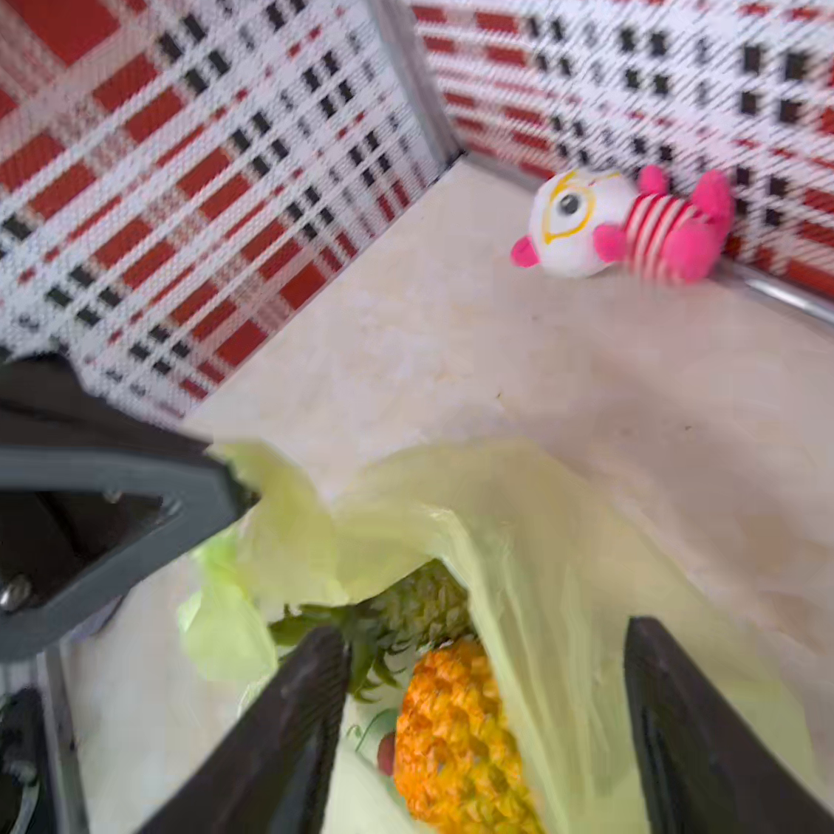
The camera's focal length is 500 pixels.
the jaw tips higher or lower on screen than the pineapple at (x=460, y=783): higher
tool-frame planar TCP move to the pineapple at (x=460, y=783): 1.1 cm left, then 21.1 cm down
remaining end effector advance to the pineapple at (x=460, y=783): 8.7 cm
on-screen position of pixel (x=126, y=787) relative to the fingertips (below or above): below
